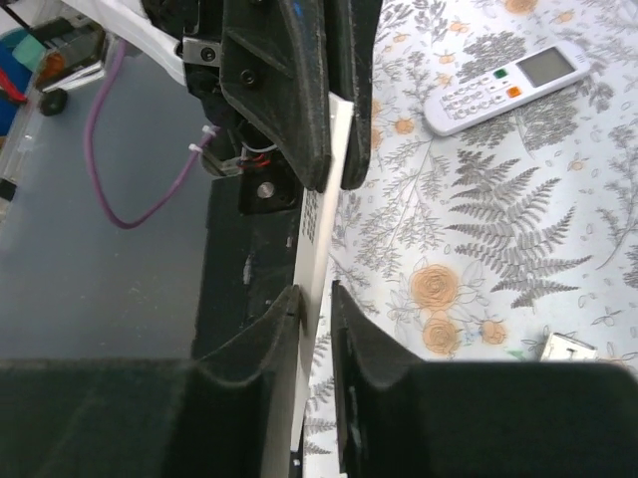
### what's the side-to-side gap from the fingers to the shorter white remote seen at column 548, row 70
Round it.
right 21 centimetres

### How far must I push the gripper forward so the fingertips line up with the shorter white remote? Round it.
26 centimetres

